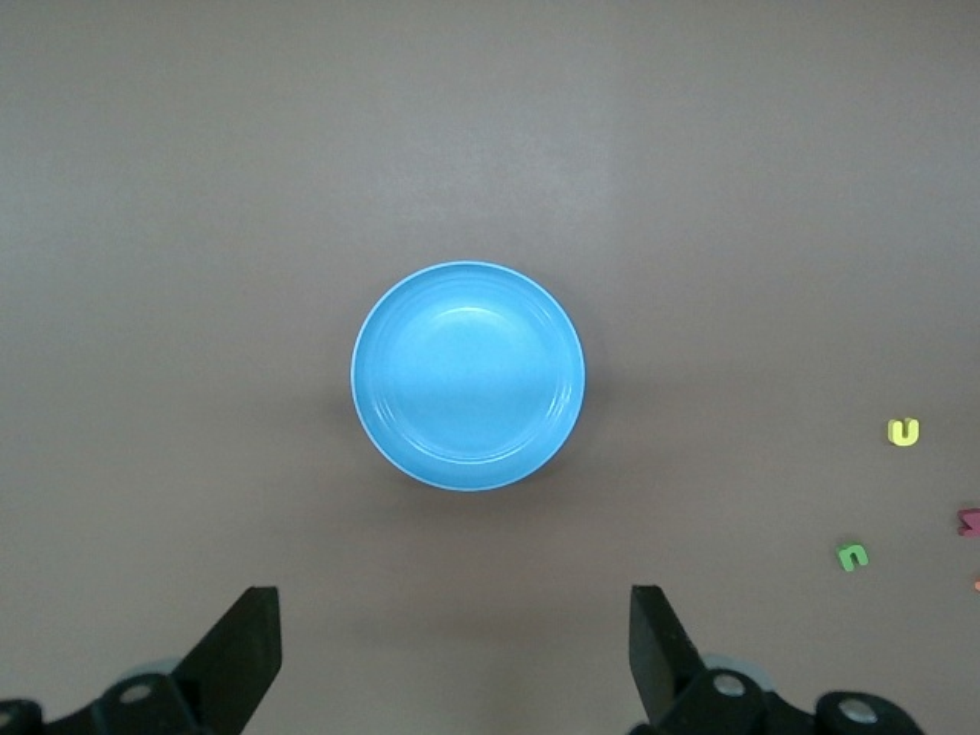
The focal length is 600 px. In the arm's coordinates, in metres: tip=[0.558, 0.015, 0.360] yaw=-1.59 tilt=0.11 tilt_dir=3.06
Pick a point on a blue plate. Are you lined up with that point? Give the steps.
Blue plate: pixel (469, 377)
Where the gripper would land: (486, 364)
Offset right in the picture ~ -0.015 m
Offset up in the picture ~ -0.011 m
Picture right, in the arm's axes = (cos(yaw), sin(yaw)) = (cos(-1.59), sin(-1.59)) = (-0.019, -1.000)
Picture up, in the arm's axes = (-sin(yaw), cos(yaw)) = (1.000, -0.019)
Move = offset right * picture right + offset up * picture up = -0.015 * (-0.019, -1.000) + (-0.011) * (1.000, -0.019) = (-0.011, 0.015) m
Goal = tip + move = (0.558, 0.015) + (-0.011, 0.015) = (0.547, 0.030) m
Distance to move = sqrt((-0.011)**2 + 0.015**2) = 0.019 m
Lined up (within 0.02 m)? 0.019 < 0.02, so yes
